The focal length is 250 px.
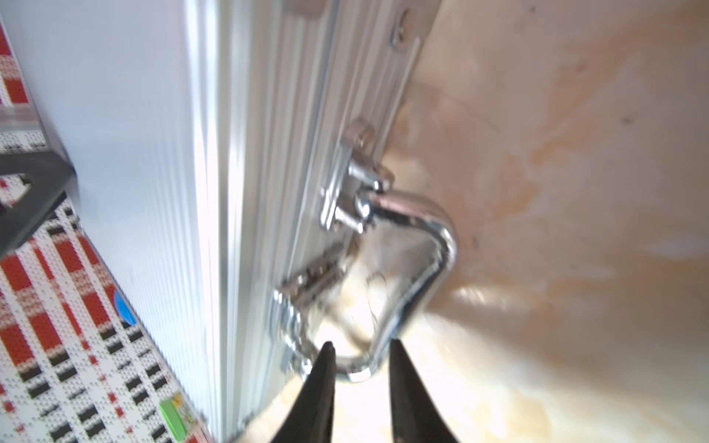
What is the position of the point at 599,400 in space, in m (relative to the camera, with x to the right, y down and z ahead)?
(0.077, 0.052, 0.077)

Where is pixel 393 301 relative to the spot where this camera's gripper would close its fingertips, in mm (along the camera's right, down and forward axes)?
(17, -17, 13)

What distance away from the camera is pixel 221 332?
0.084 m

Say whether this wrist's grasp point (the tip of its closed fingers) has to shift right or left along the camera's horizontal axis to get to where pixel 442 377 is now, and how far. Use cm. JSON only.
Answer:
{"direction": "right", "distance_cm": 3.9}

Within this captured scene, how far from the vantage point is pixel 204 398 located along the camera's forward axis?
118mm

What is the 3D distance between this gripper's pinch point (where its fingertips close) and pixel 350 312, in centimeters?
3.5

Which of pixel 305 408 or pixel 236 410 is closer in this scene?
pixel 305 408

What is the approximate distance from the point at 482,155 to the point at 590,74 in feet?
0.091

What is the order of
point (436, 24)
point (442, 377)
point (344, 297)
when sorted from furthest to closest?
point (344, 297)
point (442, 377)
point (436, 24)

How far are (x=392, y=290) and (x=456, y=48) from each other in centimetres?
8.5

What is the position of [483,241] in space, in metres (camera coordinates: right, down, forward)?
(0.044, 0.007, 0.083)

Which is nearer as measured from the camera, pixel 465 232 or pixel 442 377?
pixel 465 232

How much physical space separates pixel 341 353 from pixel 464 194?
109 mm

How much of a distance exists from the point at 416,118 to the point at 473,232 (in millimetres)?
41

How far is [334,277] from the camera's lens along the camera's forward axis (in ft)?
0.338

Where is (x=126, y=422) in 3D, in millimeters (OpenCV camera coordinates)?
(-457, 380, 499)

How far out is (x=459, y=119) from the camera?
0.253ft

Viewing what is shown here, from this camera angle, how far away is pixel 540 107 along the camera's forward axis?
65 millimetres

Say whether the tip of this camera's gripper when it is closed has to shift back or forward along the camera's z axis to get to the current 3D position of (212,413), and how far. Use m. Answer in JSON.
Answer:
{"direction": "forward", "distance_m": 0.020}

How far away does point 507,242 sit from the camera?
7.9 cm

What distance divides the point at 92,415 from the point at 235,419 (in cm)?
62.0

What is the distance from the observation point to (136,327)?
55.3 centimetres

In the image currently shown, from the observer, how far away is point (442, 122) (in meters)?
0.081

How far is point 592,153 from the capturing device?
0.062 meters

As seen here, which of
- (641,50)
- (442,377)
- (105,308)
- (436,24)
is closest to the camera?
(641,50)

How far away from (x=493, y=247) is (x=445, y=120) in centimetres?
4.2
